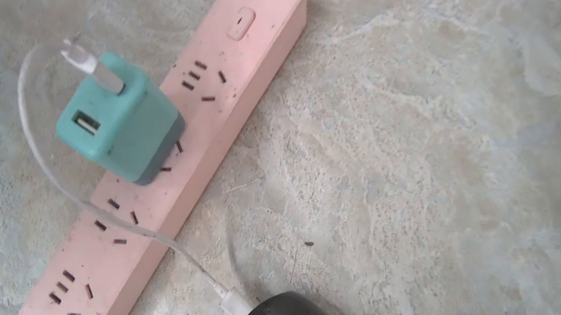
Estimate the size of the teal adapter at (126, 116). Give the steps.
Physical span: about 4.0 cm
Edges: (97, 163), (150, 79)
Span in the image = sqrt((150 - 97)^2 + (163 - 79)^2) = 99 px
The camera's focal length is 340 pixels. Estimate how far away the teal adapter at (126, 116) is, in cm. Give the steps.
Depth = focal length * physical span / span in the image = 340 * 4.0 / 99 = 13.7 cm
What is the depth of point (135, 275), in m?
0.183
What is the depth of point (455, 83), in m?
0.196
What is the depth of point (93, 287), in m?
0.178
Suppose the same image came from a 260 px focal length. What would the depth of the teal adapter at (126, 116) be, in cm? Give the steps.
Depth = focal length * physical span / span in the image = 260 * 4.0 / 99 = 10.5 cm
